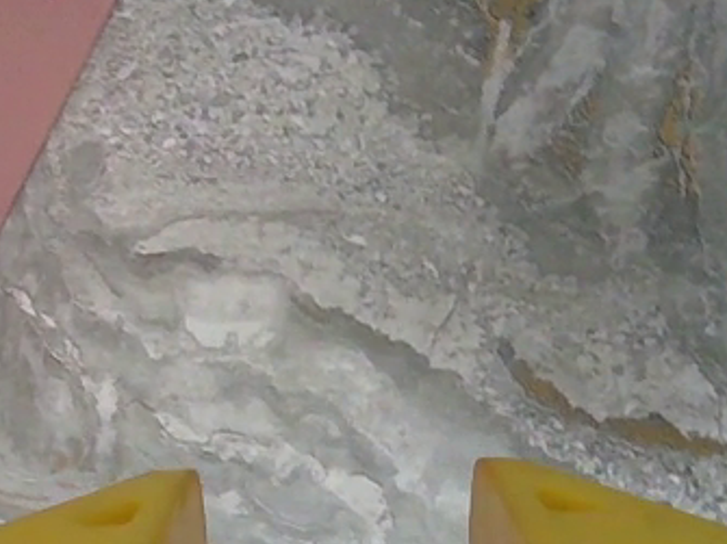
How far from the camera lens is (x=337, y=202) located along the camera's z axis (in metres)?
0.16

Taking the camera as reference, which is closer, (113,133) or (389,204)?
(389,204)

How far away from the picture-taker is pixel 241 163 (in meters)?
0.17

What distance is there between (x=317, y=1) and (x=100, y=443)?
0.344 feet

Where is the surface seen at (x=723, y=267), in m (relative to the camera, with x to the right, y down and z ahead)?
(0.057, -0.001, 0.136)

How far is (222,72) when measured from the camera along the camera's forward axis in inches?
6.80

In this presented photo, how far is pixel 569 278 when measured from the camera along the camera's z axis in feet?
0.48

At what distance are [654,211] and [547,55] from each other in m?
0.03

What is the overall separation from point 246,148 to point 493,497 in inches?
4.07

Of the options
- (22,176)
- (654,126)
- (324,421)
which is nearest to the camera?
(654,126)

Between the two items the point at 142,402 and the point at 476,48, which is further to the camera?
the point at 142,402

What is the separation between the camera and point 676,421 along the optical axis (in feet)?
0.46

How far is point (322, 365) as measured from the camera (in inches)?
6.47

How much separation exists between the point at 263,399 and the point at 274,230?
33 millimetres

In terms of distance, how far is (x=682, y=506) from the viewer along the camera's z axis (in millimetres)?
139

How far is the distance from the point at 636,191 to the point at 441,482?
61mm

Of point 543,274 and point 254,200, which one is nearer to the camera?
point 543,274

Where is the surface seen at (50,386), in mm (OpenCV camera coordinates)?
(-70, 26, 191)

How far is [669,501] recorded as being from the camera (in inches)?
5.51

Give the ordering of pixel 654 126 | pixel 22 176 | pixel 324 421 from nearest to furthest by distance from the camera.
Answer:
pixel 654 126
pixel 324 421
pixel 22 176

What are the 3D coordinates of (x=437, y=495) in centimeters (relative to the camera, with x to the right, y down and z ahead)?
(1.3, 3.9, 15.6)

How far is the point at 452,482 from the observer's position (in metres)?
0.15
